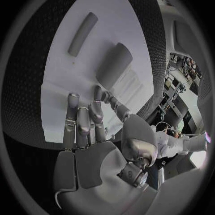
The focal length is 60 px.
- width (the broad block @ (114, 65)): 3.2 cm
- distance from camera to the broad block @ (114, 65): 7.5 cm
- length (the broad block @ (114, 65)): 5.7 cm
